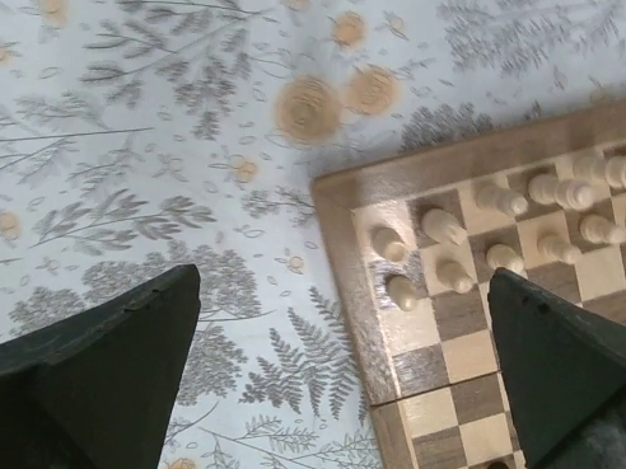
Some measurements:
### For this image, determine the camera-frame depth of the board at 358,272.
0.292 m.

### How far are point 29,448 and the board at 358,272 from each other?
0.228 m.

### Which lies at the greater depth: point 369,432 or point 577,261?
Point 369,432.

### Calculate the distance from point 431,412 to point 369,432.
0.052 m.

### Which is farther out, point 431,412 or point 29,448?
Point 431,412.

